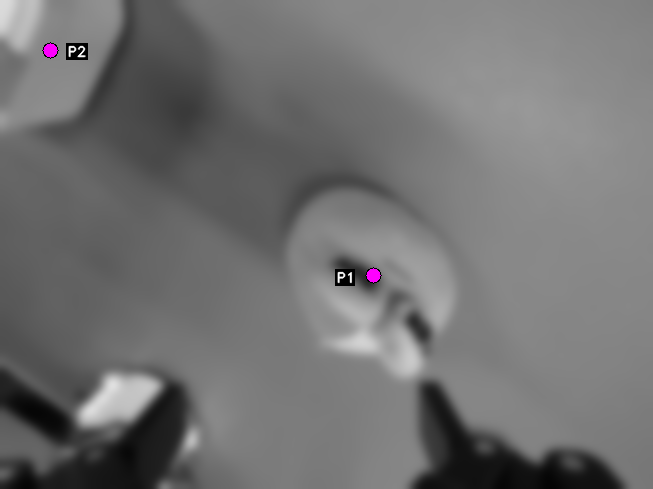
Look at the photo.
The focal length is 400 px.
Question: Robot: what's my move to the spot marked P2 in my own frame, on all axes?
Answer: I'd say 24.9 centimeters left, 21.9 centimeters up and 23.3 centimeters forward.

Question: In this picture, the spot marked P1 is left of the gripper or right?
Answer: Right, that's it.

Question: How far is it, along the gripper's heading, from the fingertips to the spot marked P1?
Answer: Around 16.5 centimeters to go.

